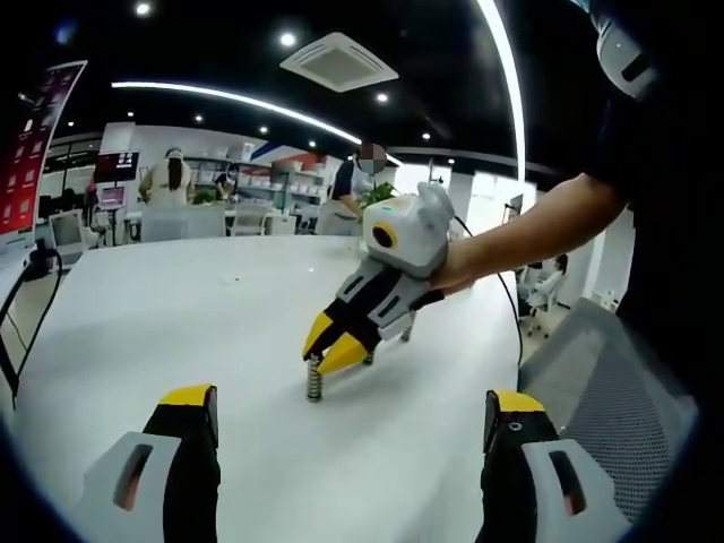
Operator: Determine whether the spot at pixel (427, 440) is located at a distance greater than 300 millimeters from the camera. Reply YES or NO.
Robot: NO
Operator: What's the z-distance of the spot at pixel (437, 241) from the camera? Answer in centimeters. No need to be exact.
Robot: 20
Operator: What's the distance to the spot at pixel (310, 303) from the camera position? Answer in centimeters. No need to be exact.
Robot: 46
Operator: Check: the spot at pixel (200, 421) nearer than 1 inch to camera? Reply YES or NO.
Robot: NO
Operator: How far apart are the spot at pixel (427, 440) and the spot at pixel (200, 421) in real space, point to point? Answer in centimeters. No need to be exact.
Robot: 20
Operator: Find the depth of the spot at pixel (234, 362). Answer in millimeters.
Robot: 250
